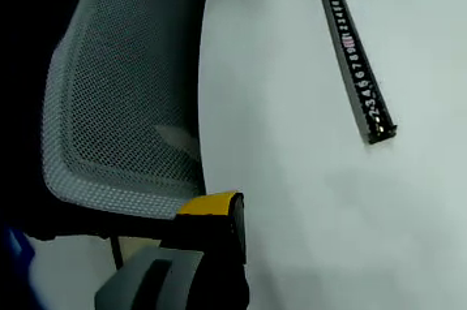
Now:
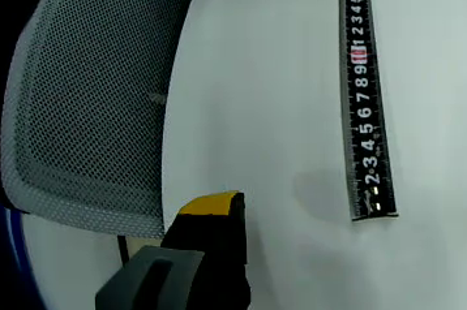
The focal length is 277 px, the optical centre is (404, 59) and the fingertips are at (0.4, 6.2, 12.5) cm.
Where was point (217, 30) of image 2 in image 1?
[228, 52]
